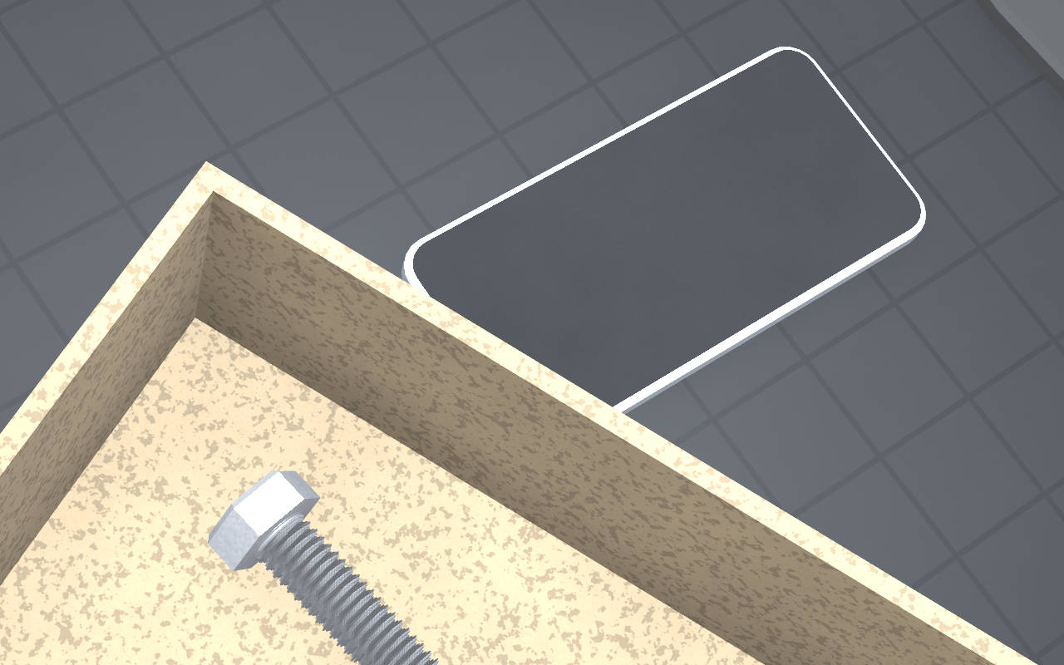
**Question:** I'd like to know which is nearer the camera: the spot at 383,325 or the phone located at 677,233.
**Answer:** The spot at 383,325.

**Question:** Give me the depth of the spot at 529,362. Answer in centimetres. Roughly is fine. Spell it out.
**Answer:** Fifty-two centimetres.

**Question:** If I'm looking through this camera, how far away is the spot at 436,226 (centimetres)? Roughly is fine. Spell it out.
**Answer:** Sixty-one centimetres.

